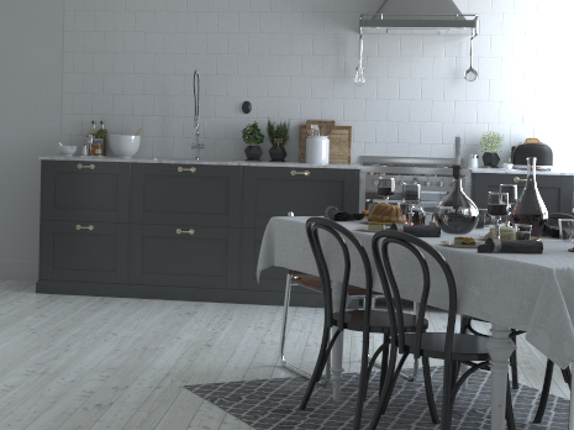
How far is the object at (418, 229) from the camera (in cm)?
469.1
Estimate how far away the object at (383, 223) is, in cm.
530.4
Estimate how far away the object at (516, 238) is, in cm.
461.2
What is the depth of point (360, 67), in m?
8.311
